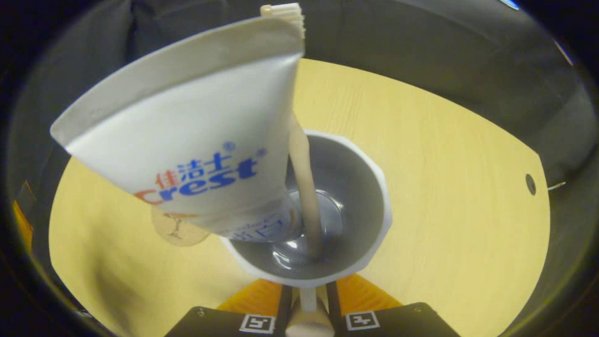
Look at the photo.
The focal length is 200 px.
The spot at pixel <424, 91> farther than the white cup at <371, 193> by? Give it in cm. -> 21.2 centimetres.
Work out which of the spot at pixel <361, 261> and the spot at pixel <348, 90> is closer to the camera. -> The spot at pixel <361, 261>.
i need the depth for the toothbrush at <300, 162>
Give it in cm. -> 9.4 centimetres.
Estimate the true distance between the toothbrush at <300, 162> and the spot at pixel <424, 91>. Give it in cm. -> 37.0 centimetres.
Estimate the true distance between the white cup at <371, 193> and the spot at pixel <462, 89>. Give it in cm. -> 40.7 centimetres.
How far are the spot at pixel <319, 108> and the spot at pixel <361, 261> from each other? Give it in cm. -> 24.4 centimetres.
